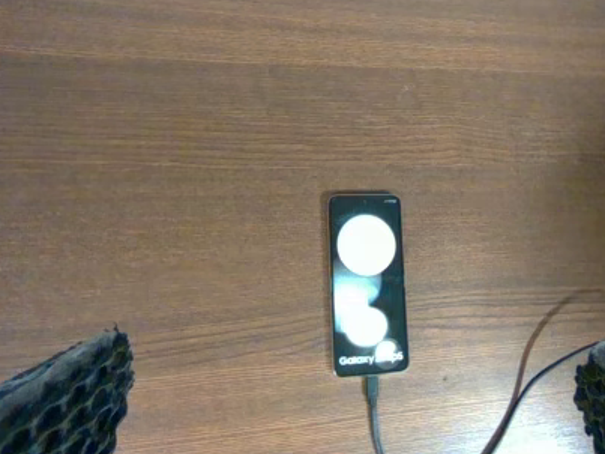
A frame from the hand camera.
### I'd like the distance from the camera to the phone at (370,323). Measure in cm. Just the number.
44.9

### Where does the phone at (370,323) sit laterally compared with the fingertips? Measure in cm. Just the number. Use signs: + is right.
+0.4

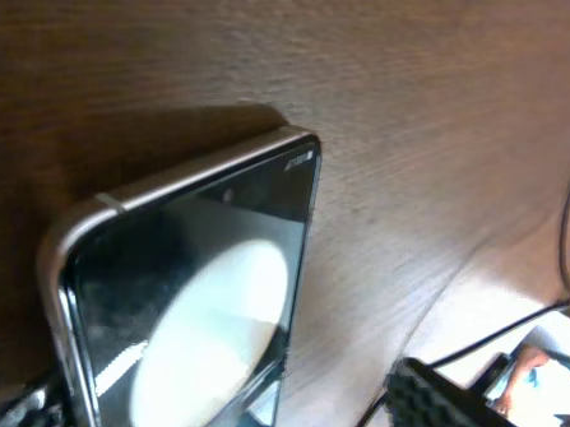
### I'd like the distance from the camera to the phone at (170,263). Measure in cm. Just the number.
7.5

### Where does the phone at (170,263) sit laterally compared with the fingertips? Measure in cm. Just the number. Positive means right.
-1.4

